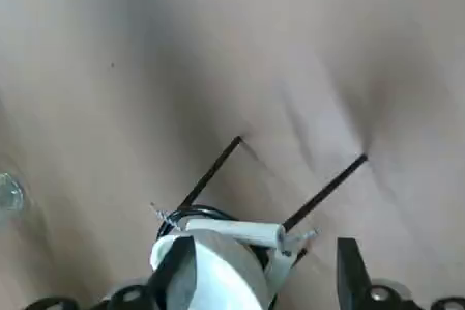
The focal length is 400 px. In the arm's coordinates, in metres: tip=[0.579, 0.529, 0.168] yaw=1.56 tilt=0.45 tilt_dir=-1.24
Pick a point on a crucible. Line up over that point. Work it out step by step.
Crucible: at (219, 277)
Going straight down, the gripper lands at: (369, 134)
Gap right in the image ≈ -0.028 m
Gap up in the image ≈ -0.023 m
Image right, in the arm's axes = (cos(yaw), sin(yaw)) = (cos(1.56), sin(1.56)) = (0.011, 1.000)
Image up, in the arm's axes = (-sin(yaw), cos(yaw)) = (-1.000, 0.011)
Move = gap right * image right + gap up * image up = -0.028 * (0.011, 1.000) + (-0.023) * (-1.000, 0.011) = (0.023, -0.028) m
New position = tip + move = (0.579, 0.529) + (0.023, -0.028) = (0.602, 0.501) m
Distance to move = sqrt(0.023^2 + (-0.028)^2) = 0.036 m
Lined up before moving (within 0.02 m)? 0.036 >= 0.02, so no
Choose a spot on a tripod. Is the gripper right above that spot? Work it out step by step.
Tripod: at (318, 197)
Going straight down, the gripper lands at: (369, 134)
Gap right in the image ≈ -0.024 m
Gap up in the image ≈ -0.036 m
Image right, in the arm's axes = (cos(yaw), sin(yaw)) = (cos(1.56), sin(1.56)) = (0.011, 1.000)
Image up, in the arm's axes = (-sin(yaw), cos(yaw)) = (-1.000, 0.011)
Move = gap right * image right + gap up * image up = -0.024 * (0.011, 1.000) + (-0.036) * (-1.000, 0.011) = (0.036, -0.024) m
New position = tip + move = (0.579, 0.529) + (0.036, -0.024) = (0.615, 0.505) m
Distance to move = sqrt(0.036^2 + (-0.024)^2) = 0.043 m
Lined up (within 0.02 m)? 0.043 >= 0.02, so no
